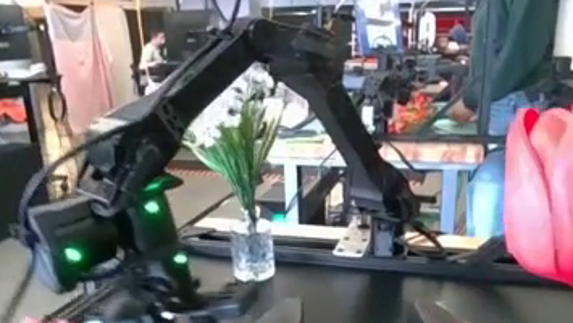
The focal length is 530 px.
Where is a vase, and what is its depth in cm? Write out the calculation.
Location: (250, 231)
Edge pixels: (250, 218), (254, 279)
Span in pixels = √((254 - 250)² + (279 - 218)²) = 61 px
Real span ≈ 9.5 cm
Depth = focal length × real span / span in pixels = 530 × 9.5 / 61 = 82.5 cm
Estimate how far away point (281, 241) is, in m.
0.934
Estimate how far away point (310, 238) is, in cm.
94.4
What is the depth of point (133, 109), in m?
0.502
